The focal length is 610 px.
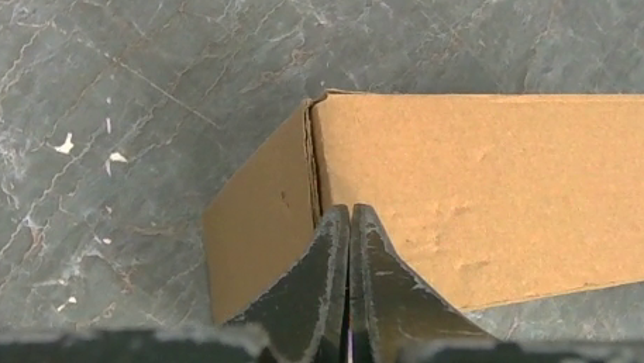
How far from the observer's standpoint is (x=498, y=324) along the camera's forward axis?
0.378m

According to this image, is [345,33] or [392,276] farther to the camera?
[345,33]

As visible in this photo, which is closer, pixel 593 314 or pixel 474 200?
pixel 474 200

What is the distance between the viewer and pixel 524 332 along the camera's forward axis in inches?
15.09

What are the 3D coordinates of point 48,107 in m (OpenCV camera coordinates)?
(-0.136, -0.037, 0.309)

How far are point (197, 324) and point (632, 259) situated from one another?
0.216 metres

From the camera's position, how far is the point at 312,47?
14.23 inches

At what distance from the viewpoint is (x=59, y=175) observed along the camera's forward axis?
0.308 m

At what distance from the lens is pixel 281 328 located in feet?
0.264

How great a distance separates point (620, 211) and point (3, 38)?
0.290 m

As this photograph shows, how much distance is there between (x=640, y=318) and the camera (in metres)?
0.417

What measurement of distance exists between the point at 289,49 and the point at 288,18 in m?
0.019

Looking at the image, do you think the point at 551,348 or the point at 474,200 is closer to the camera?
the point at 551,348

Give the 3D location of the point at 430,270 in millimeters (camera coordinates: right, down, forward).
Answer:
(28, 23, 157)

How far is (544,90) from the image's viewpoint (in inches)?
16.37

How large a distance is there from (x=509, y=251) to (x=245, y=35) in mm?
230

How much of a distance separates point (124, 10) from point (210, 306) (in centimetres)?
16.3

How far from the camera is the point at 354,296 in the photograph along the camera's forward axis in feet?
0.320

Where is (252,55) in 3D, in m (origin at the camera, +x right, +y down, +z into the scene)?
(-0.039, -0.072, 0.348)

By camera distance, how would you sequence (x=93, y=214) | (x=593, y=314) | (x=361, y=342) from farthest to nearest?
(x=593, y=314), (x=93, y=214), (x=361, y=342)

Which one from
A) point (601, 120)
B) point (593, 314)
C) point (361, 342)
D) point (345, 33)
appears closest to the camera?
point (361, 342)

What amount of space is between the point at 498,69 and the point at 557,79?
50 millimetres

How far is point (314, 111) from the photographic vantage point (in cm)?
16.2
